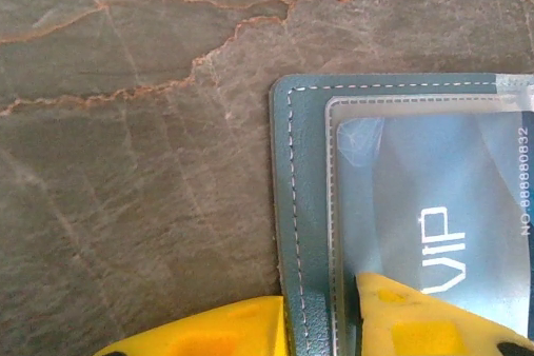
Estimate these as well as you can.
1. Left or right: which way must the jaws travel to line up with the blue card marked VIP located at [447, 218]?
Right.
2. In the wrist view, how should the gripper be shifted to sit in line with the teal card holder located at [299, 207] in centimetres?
Left 0.5 cm; up 2.1 cm.
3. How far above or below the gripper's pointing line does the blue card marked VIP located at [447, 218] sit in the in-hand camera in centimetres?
Up 1.2 cm.
